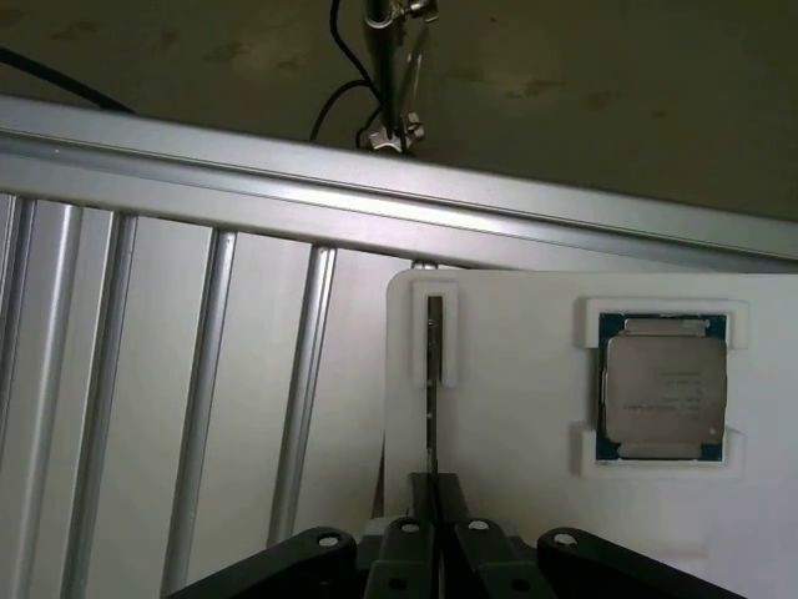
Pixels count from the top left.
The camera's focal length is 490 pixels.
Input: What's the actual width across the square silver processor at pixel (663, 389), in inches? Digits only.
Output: 1.7
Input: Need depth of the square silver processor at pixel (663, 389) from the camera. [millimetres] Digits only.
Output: 171
